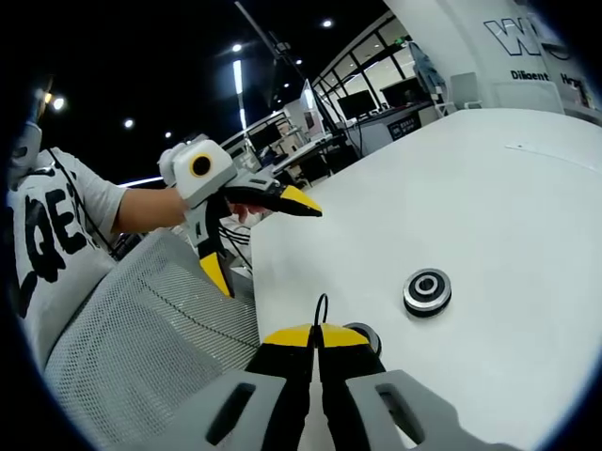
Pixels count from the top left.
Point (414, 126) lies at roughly 179.5 centimeters from the camera.
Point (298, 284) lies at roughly 26.2 centimeters from the camera.
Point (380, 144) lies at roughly 202.3 centimeters from the camera.
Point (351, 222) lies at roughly 33.0 centimeters from the camera.
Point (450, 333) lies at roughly 10.9 centimeters from the camera.
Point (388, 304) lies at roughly 16.6 centimeters from the camera.
